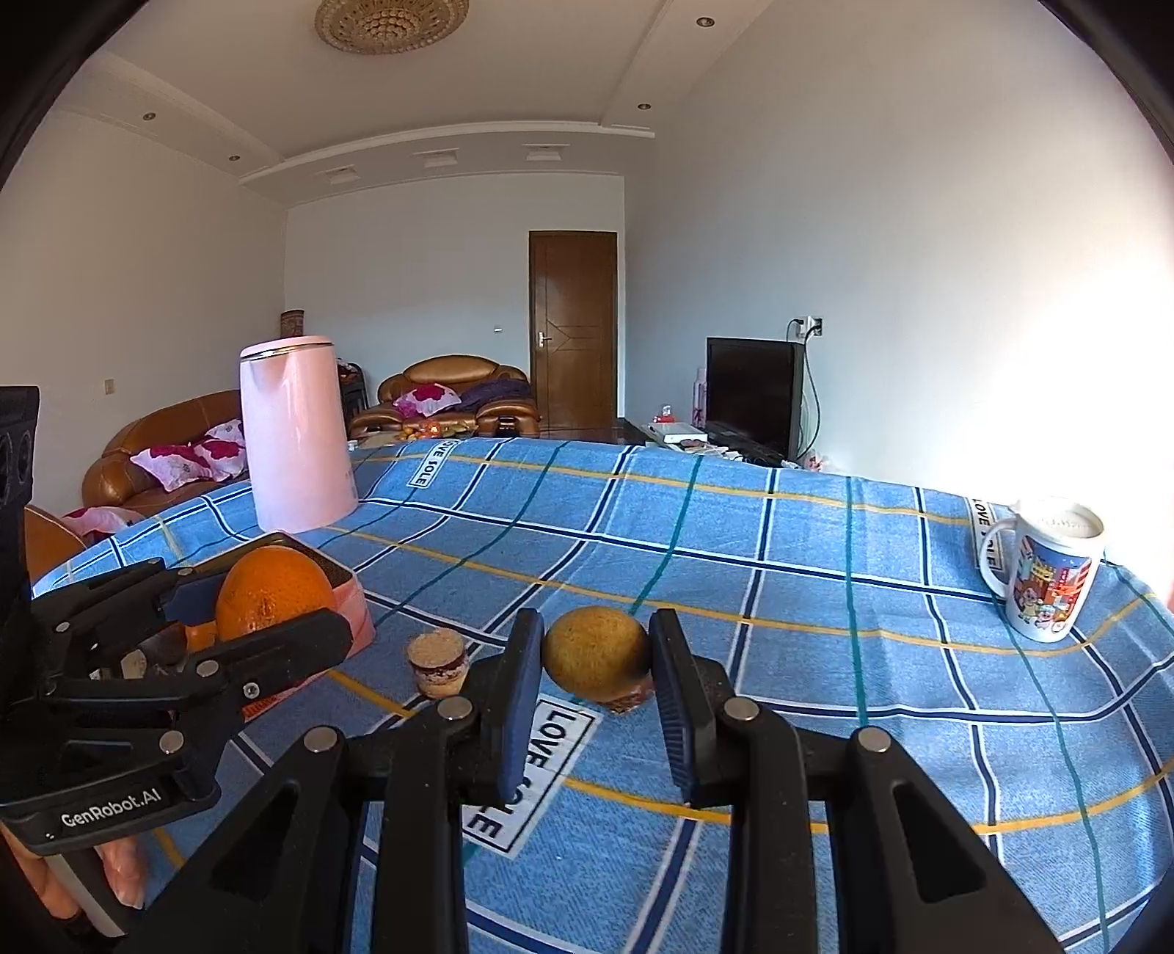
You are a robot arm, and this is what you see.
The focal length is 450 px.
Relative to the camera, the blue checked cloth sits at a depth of 30.6 centimeters.
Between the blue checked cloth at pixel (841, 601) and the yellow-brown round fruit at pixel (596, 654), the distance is 27.8 centimeters.
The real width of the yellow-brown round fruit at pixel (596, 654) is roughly 2.7 centimeters.
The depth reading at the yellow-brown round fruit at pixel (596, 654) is 10.9 centimeters.
